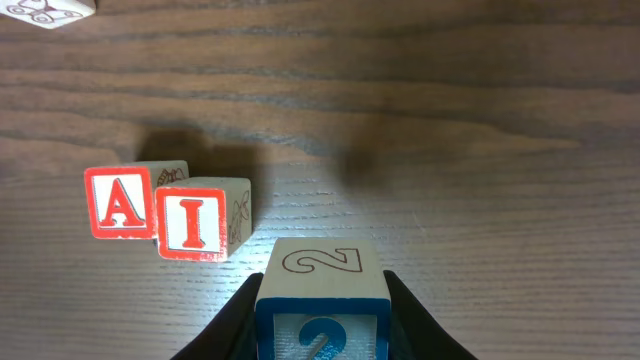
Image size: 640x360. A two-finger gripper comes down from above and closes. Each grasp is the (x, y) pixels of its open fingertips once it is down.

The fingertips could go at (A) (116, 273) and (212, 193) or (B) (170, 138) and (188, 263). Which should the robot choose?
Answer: B

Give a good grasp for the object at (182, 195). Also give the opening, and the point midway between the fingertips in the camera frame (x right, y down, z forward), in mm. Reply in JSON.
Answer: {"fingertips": [[181, 136], [185, 262]], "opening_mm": 60, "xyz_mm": [-62, 11, 152]}

